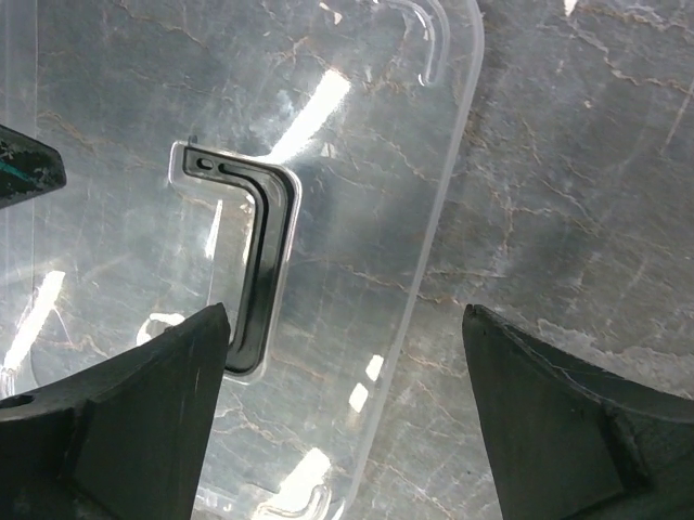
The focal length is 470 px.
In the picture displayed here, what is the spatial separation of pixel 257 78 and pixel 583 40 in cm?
10.8

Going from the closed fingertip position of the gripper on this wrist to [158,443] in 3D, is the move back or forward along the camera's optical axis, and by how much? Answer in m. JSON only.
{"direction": "back", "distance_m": 0.055}

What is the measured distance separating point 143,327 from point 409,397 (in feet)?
0.391

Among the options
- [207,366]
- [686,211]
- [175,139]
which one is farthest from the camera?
[175,139]

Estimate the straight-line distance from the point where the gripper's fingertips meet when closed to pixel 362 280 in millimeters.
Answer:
31

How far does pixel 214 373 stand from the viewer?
0.132 meters

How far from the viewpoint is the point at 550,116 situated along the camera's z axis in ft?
0.490

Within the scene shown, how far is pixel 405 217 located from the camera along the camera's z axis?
0.553ft

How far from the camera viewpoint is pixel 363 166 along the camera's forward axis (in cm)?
16.7

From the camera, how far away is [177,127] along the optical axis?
179 millimetres

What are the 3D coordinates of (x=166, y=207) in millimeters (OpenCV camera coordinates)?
(-73, -21, 189)

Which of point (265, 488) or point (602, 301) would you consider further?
point (265, 488)

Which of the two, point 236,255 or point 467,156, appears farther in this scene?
point 236,255

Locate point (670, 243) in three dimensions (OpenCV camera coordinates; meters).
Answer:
(0.105, -0.005, 0.151)

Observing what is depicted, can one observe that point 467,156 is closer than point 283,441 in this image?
Yes

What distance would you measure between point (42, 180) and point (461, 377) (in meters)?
0.158

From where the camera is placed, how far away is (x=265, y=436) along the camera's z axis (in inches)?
8.16

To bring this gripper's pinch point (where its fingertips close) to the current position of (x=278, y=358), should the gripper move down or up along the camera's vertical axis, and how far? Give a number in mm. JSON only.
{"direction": "down", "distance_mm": 24}

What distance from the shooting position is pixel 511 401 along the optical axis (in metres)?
0.105

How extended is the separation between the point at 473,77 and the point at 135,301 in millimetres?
163

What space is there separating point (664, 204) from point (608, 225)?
0.017 metres

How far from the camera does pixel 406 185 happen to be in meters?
0.165

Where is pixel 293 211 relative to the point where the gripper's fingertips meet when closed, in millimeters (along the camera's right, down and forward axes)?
(-19, -35, 27)

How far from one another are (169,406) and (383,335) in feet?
0.318

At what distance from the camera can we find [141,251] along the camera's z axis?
0.647 ft

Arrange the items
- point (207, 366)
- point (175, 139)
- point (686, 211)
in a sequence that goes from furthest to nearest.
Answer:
point (175, 139)
point (686, 211)
point (207, 366)

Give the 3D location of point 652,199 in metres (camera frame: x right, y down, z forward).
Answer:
(0.098, -0.019, 0.149)
